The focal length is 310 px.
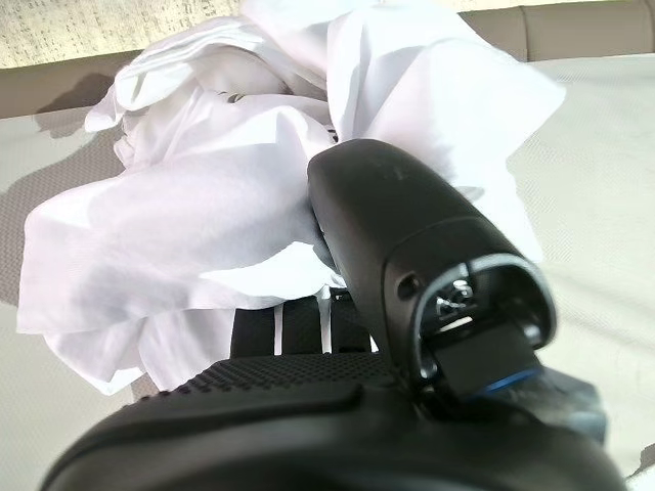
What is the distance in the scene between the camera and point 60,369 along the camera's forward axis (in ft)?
0.792

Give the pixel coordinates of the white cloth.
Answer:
[204,204]

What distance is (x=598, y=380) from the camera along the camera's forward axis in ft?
1.079
